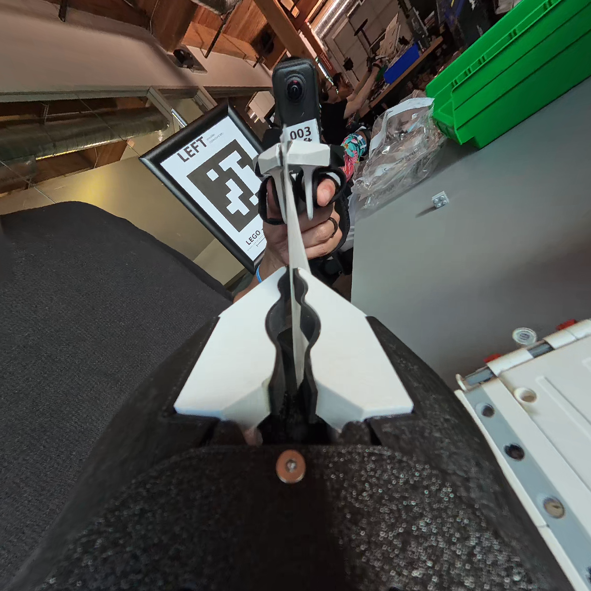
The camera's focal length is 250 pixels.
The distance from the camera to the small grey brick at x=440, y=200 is 1.2 ft.
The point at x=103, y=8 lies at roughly 8.3 ft from the camera.
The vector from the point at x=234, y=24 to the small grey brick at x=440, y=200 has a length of 22.8 ft.
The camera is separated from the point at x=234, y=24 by 15.9 ft.
